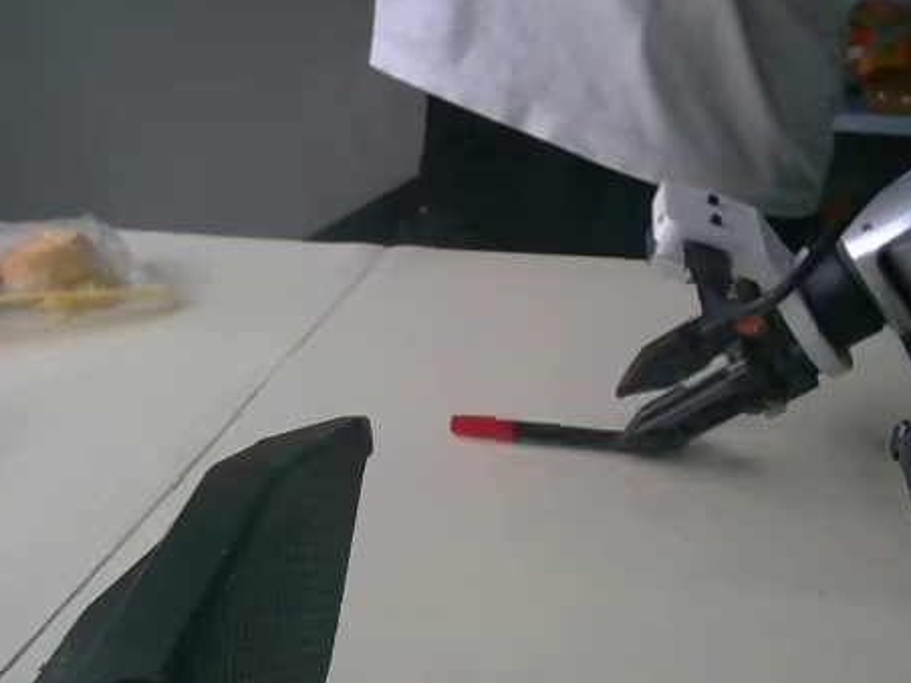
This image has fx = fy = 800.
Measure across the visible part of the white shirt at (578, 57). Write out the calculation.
True size ≈ 45.1 cm
Edge pixels: (371, 57), (839, 57)
Size in the image = 839 - 371 = 468 px
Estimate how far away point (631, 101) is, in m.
0.718
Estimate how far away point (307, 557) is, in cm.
7.9
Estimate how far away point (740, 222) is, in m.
0.367
